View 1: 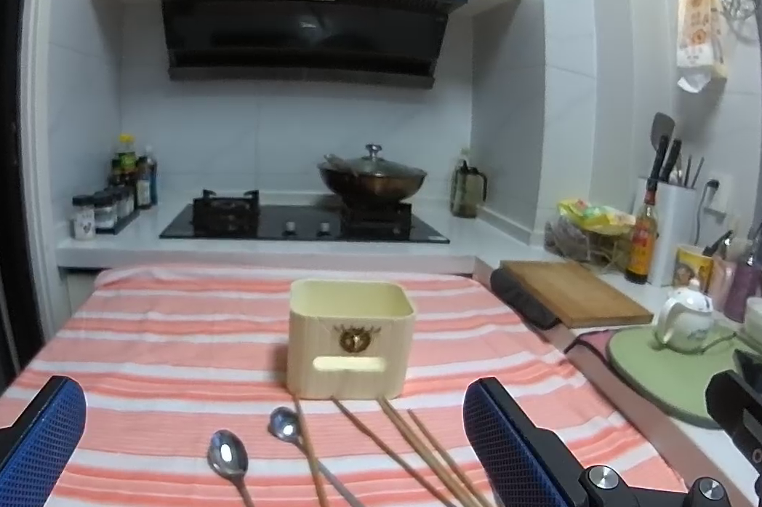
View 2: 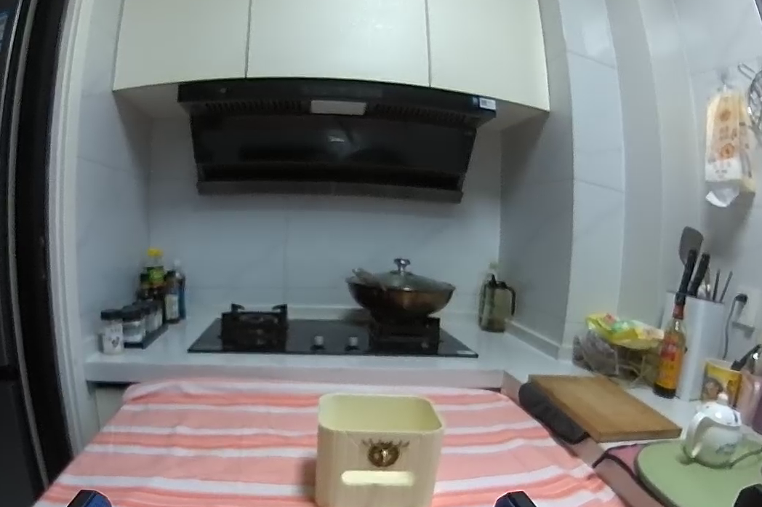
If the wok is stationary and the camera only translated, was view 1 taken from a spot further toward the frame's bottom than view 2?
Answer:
Yes
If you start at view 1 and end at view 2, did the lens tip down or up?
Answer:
Up
